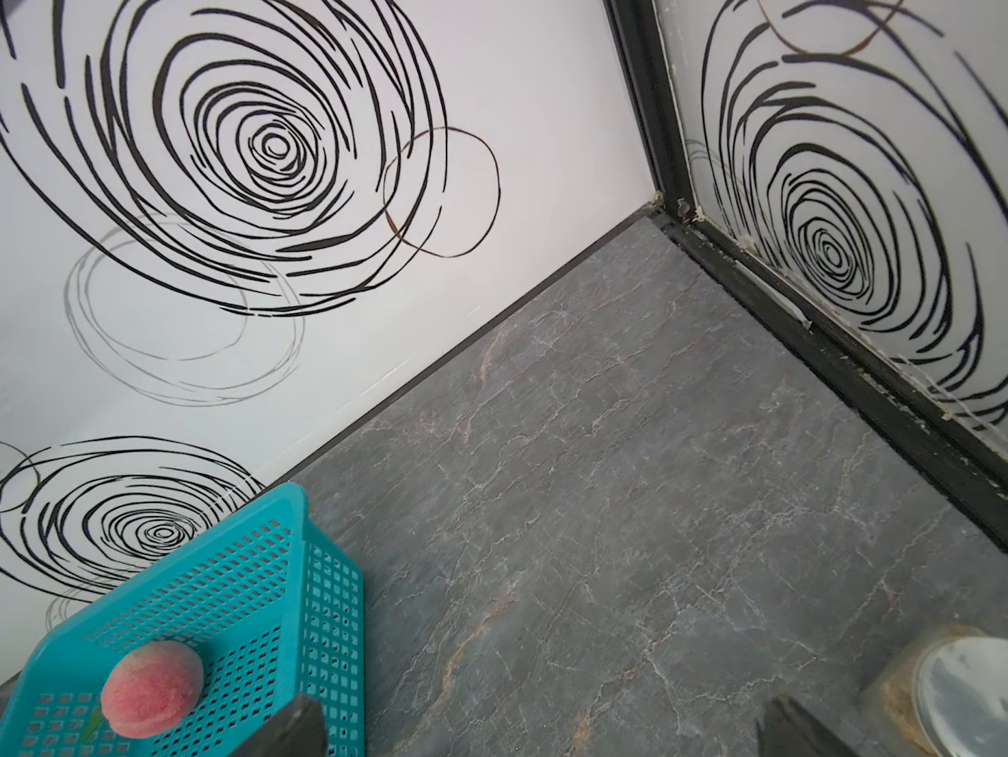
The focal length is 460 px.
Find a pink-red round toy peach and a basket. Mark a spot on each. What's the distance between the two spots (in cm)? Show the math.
Pink-red round toy peach: pixel (153, 686), depth ≈ 41.2 cm
Basket: pixel (253, 594), depth ≈ 44.1 cm
Gap in the image plane ≈ 9.8 cm
Depth gap = 44.1 - 41.2 = 2.9 cm
Straight-line distance = √(gap in the image plane² + depth gap²) = √(9.8² + 2.9²) = 10.2 cm
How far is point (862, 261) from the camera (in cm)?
32.1
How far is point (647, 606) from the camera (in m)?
0.309
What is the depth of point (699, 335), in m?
0.392
